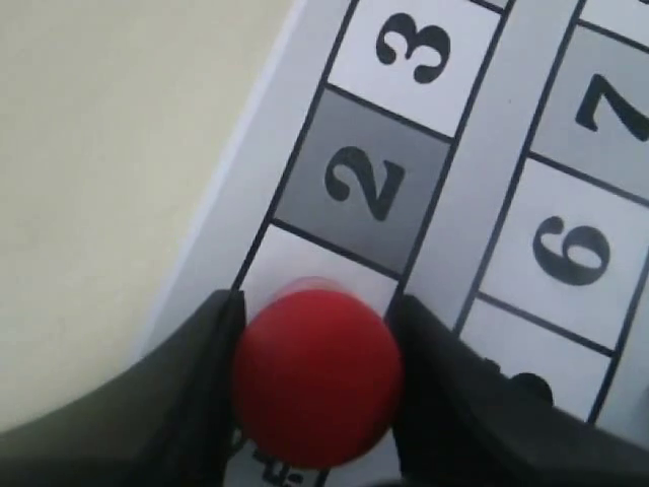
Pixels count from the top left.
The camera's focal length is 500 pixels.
Ranking point (x=388, y=105) and point (x=377, y=429) by depth, the farther comes out as point (x=388, y=105).
Point (x=393, y=246) is at a depth of 15.3 centimeters.
The scene depth at point (x=104, y=156) is 15.6 centimeters.
The depth of point (x=439, y=232) is 15.3 centimeters.
Measured in 3D, the distance from point (x=439, y=232) to point (x=377, y=429) is 7.2 centimeters.
Point (x=329, y=20) lies at roughly 15.9 centimeters from the camera.
